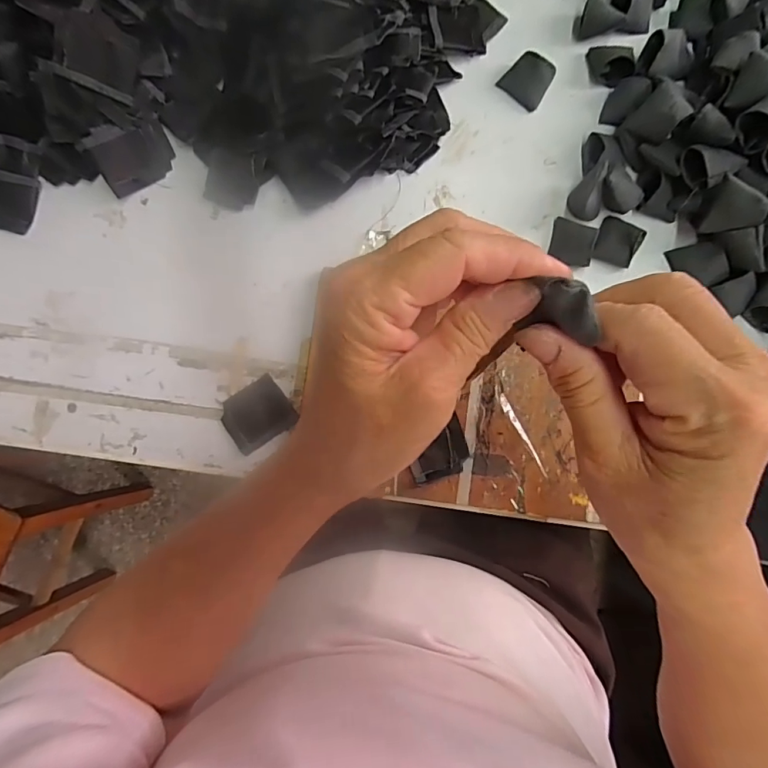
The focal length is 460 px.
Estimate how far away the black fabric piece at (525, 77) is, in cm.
40.9
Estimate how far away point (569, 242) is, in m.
0.391
